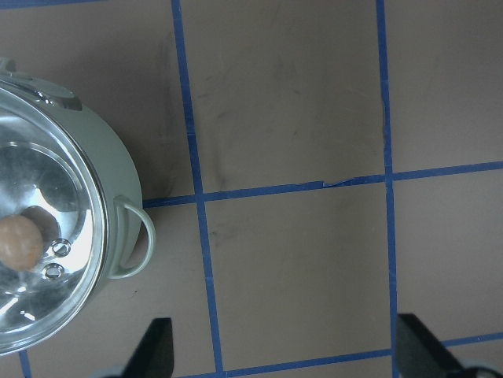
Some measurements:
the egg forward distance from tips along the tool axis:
20.0 cm.
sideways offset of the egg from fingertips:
Left: 24.3 cm.
